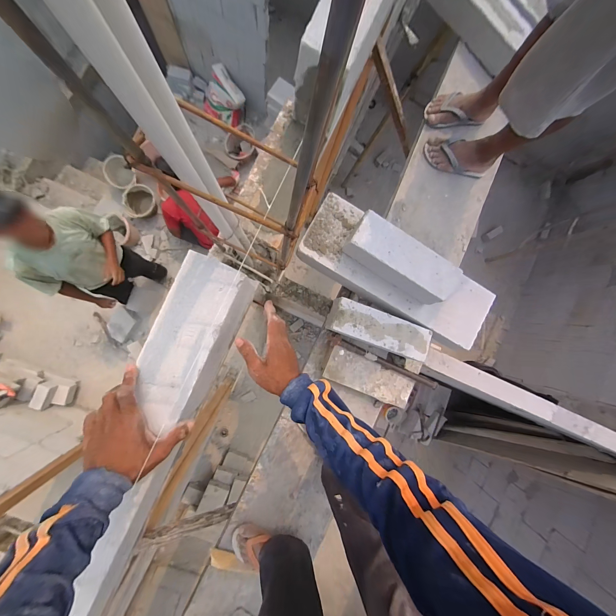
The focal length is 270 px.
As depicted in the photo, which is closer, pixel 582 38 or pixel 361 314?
pixel 582 38

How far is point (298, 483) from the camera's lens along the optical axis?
2.957 feet

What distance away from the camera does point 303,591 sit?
68.4 centimetres

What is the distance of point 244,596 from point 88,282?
1818mm

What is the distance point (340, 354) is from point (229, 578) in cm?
81.2

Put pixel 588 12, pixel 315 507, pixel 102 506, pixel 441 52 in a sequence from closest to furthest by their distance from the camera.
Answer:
pixel 102 506 < pixel 588 12 < pixel 315 507 < pixel 441 52

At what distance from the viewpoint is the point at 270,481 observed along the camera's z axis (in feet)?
2.939

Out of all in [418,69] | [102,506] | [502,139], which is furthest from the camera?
[418,69]

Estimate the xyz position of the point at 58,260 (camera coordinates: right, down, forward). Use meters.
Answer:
(-1.362, -0.260, 1.477)

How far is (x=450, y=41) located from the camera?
1309mm

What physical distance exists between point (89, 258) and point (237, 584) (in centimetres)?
175.0

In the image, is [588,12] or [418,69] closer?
[588,12]

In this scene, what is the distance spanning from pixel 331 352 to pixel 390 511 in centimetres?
57.3

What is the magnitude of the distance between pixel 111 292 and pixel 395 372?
7.545ft

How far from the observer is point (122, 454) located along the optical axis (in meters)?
0.365

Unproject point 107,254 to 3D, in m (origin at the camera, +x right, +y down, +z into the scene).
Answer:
(-1.244, -0.334, 1.674)

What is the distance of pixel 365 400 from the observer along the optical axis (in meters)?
0.946

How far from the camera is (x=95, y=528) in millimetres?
307

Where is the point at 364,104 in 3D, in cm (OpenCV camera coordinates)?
(36.7, -133.1, 176.2)

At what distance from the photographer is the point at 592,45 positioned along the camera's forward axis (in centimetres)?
44.7

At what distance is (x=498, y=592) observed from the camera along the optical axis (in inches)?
7.90

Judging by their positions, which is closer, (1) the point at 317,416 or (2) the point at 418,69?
(1) the point at 317,416

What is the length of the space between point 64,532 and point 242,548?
762 mm
